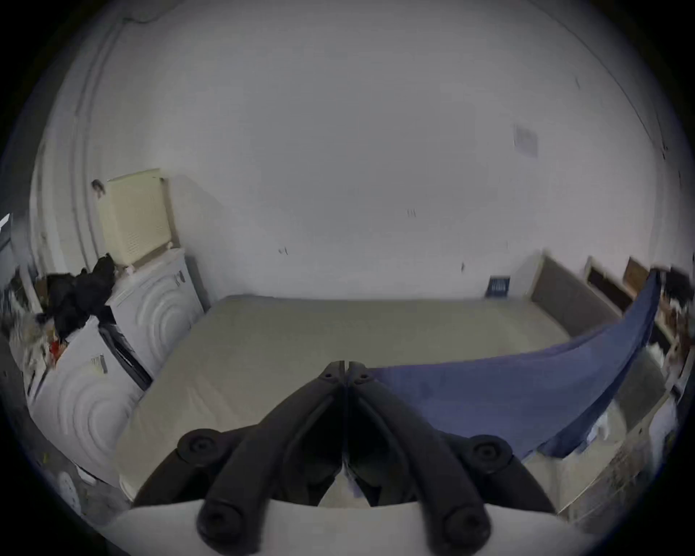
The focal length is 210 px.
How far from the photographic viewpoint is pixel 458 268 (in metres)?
1.037

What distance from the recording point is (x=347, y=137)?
29.80 inches

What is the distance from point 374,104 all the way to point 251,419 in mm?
1272

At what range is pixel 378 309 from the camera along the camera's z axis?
1006mm

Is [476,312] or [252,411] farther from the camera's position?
[476,312]

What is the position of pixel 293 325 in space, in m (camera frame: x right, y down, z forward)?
(-0.245, 0.208, 0.889)

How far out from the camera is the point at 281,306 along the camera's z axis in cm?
102.1

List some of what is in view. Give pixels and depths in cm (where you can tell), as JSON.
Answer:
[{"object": "beige mattress", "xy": [300, 338], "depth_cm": 81.9}, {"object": "cream plastic basket", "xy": [135, 218]}]

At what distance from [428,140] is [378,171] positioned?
281 mm

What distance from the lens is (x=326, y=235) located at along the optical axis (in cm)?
97.5

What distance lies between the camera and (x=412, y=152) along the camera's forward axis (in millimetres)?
778

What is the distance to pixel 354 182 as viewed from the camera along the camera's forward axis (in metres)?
0.853

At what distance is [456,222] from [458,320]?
0.488 meters

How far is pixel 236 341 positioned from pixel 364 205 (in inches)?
32.62

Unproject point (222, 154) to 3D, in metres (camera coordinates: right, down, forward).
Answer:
(-0.624, -0.619, 0.775)

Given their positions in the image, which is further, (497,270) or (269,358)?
(497,270)

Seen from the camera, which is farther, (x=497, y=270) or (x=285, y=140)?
(x=497, y=270)

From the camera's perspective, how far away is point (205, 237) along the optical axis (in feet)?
3.229
